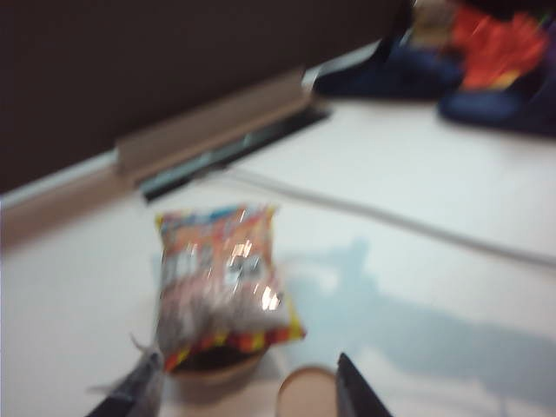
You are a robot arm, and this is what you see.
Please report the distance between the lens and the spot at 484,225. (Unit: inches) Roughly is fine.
Roughly 20 inches from the viewpoint.
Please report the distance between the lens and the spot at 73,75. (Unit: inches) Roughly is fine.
Roughly 21 inches from the viewpoint.
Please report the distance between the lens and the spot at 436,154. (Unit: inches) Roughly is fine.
Roughly 25 inches from the viewpoint.
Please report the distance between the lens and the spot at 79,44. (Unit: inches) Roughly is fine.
Roughly 21 inches from the viewpoint.
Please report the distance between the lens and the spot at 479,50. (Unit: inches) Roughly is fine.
Roughly 30 inches from the viewpoint.
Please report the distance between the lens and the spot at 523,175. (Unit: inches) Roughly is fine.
Roughly 23 inches from the viewpoint.
